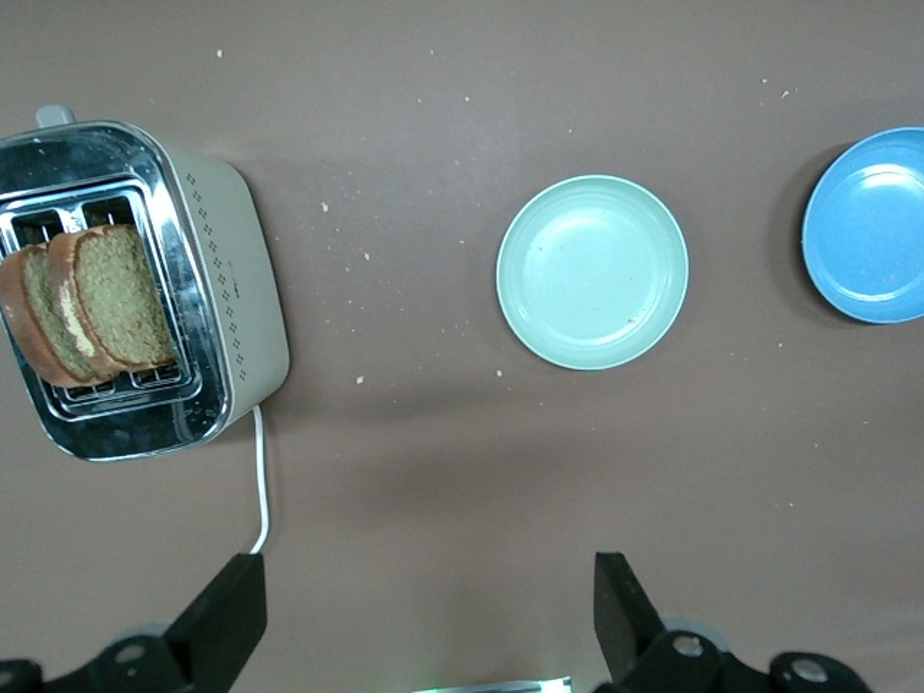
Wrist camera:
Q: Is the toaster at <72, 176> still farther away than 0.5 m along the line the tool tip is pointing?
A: No
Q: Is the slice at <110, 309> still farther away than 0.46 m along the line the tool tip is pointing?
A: No
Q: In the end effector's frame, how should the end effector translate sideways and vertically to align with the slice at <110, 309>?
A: Left by 240 mm / up by 72 mm
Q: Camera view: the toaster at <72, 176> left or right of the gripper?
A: Left
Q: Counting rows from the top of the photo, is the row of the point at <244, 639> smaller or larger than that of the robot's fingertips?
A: Larger
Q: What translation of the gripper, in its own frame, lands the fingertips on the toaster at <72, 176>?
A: Left by 269 mm / up by 166 mm / forward by 243 mm
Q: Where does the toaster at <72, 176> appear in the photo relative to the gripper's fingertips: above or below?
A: Above
